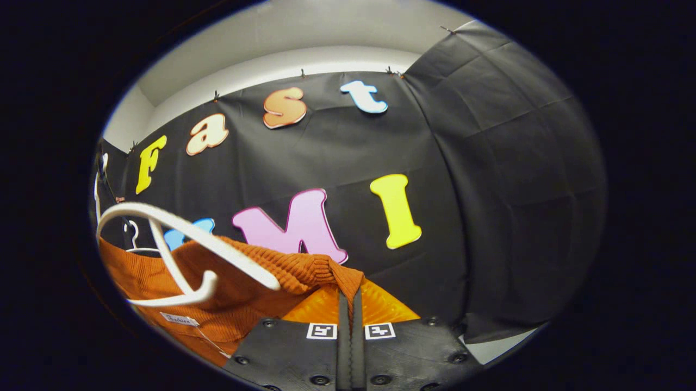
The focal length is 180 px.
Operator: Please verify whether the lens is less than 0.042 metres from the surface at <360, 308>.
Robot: No.
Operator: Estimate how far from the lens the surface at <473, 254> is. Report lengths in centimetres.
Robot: 65.1 centimetres.
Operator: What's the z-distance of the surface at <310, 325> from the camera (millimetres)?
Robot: 63 millimetres.
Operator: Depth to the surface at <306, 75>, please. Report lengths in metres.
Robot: 0.711 metres.
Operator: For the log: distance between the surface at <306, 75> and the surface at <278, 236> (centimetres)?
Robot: 94.1 centimetres.
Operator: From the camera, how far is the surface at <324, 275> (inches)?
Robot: 4.9 inches.
